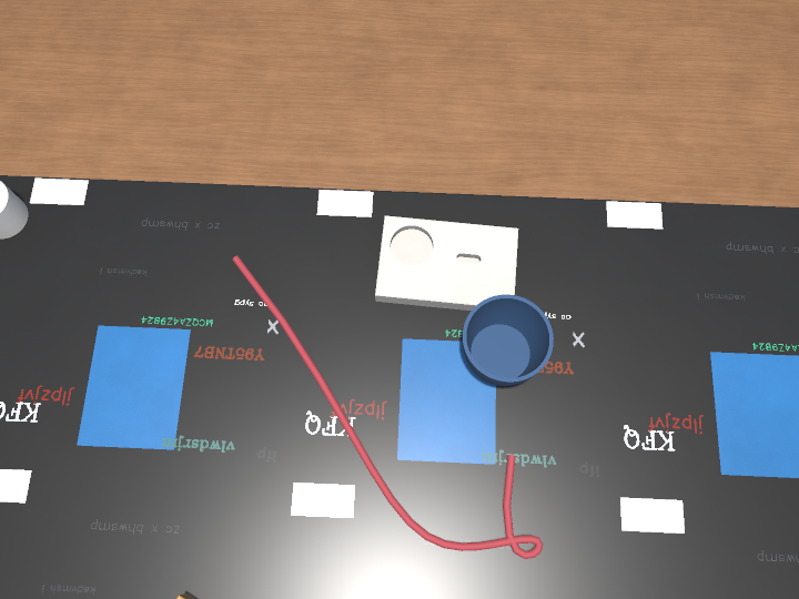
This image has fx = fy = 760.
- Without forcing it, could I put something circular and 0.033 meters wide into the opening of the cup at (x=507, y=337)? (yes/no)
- Yes.
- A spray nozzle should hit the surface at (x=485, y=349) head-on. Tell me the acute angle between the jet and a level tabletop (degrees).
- Approx. 90 deg.
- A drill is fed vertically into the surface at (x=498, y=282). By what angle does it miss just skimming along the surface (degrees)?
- Approx. 90 deg.
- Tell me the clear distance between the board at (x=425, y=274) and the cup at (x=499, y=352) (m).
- Approx. 0.004 meters.
